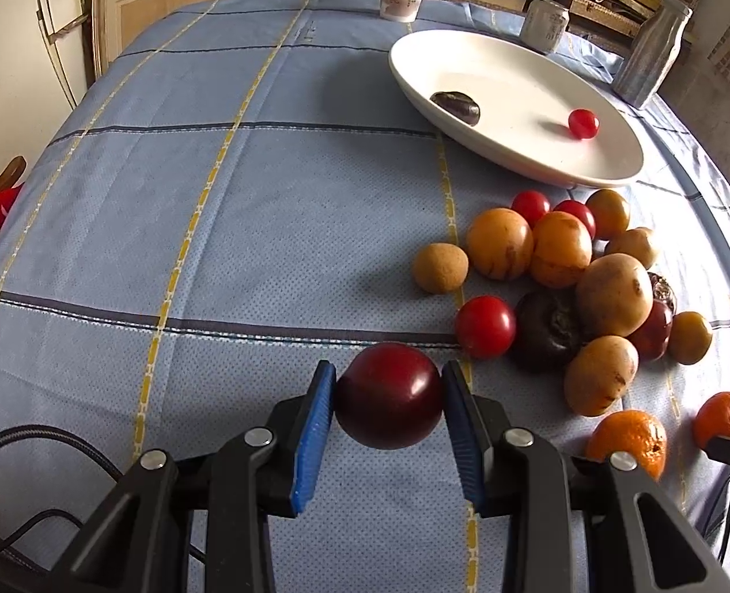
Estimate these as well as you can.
Input: So how far away from us is the point at (x=537, y=188) in this picture?
Output: approx. 23.5 centimeters
Input: So how far away from us is the point at (x=522, y=467) in this picture?
Output: approx. 6.8 centimeters
Input: So how far away from us is the point at (x=404, y=477) in this picture?
Output: approx. 14.1 centimeters
Input: So how far away from us is the point at (x=257, y=479) in this picture?
Output: approx. 7.1 centimeters
Input: So how far away from us is the point at (x=216, y=208) in this picture?
Output: approx. 20.0 centimeters
